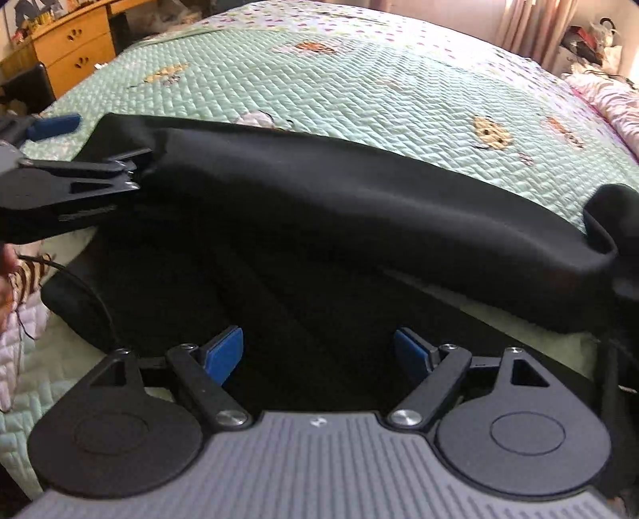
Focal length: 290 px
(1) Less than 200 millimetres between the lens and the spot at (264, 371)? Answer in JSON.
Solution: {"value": true}
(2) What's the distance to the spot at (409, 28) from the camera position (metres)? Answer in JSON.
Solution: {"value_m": 0.857}
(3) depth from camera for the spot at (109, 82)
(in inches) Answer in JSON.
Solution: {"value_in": 18.7}
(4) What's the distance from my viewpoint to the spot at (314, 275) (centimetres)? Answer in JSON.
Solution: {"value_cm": 18.3}
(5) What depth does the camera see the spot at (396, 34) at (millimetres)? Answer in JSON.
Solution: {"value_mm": 752}
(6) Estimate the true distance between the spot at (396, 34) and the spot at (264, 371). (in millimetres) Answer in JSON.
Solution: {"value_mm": 1037}
